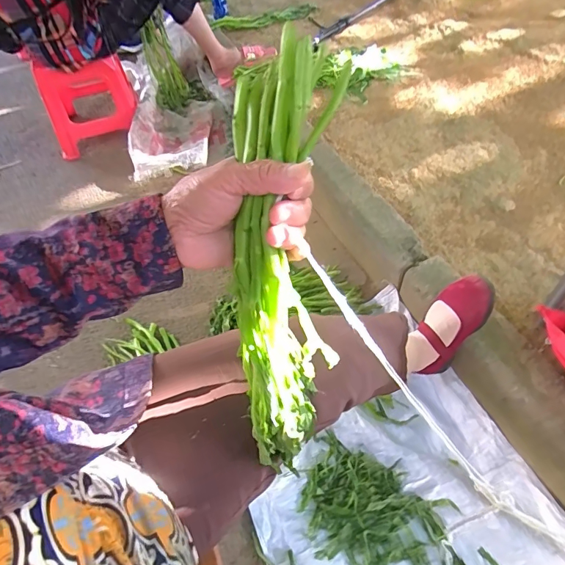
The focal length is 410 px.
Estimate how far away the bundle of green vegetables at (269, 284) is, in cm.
33.3
